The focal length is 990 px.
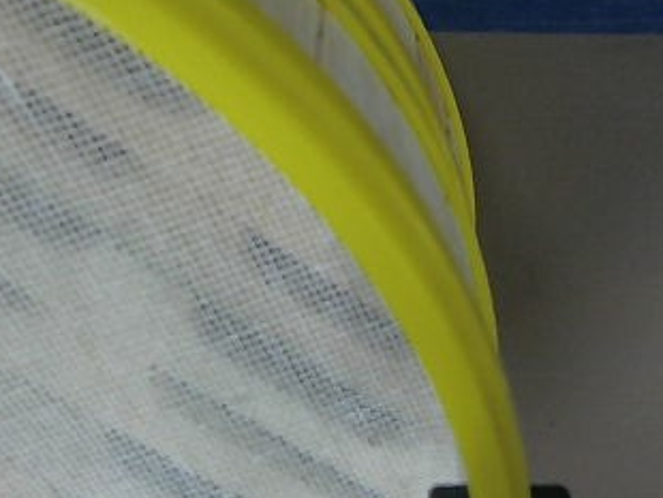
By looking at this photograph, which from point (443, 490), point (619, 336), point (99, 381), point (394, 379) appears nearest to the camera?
point (443, 490)

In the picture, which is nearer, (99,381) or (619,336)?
(99,381)

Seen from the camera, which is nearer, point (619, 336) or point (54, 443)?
point (54, 443)

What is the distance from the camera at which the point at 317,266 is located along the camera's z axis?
0.589 ft

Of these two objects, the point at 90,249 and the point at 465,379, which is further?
the point at 90,249

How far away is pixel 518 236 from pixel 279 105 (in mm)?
136

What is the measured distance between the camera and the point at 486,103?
22.5cm

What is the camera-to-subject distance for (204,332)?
0.641 ft

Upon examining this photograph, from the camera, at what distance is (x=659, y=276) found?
0.799ft

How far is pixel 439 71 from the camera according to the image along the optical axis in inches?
8.61

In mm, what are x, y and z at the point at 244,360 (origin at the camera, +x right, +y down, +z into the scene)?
(-16, 21, 196)

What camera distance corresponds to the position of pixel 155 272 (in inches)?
7.49

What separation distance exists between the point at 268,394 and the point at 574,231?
0.289ft

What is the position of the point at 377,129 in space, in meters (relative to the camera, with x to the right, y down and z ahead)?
(0.006, -0.016, 0.128)

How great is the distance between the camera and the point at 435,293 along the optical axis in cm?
12.9

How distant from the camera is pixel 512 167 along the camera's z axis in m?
0.232

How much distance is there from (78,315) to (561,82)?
0.116 m

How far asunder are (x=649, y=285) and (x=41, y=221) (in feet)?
0.477

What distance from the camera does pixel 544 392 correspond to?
0.260 m

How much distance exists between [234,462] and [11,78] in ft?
0.291

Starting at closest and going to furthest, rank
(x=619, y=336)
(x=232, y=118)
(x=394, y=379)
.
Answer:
(x=232, y=118) → (x=394, y=379) → (x=619, y=336)

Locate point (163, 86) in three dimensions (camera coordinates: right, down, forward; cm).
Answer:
(-2.7, -2.7, 16.4)

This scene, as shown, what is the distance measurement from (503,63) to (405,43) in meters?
0.060
